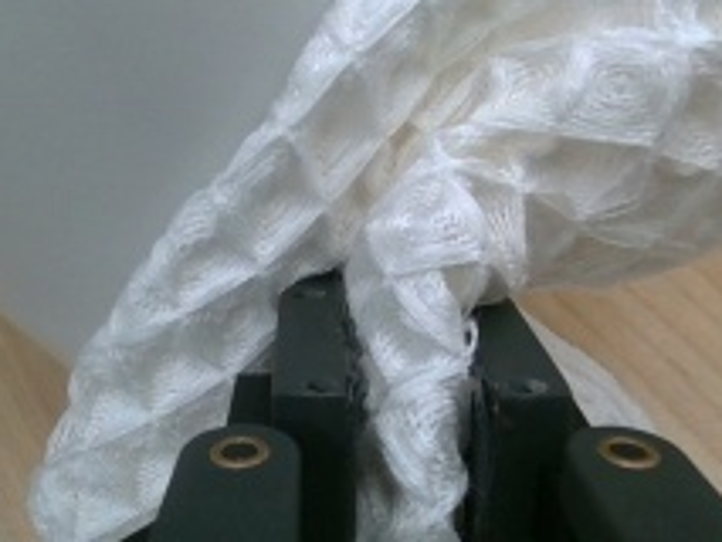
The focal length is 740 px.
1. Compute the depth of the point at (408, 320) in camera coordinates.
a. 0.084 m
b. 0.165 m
a
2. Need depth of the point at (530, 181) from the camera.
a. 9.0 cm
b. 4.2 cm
a
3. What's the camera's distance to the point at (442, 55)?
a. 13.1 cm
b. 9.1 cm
b
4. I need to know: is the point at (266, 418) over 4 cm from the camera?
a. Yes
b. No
a
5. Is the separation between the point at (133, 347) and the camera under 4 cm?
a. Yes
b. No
b
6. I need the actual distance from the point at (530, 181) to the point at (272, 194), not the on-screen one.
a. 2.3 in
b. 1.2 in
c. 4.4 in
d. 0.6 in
b
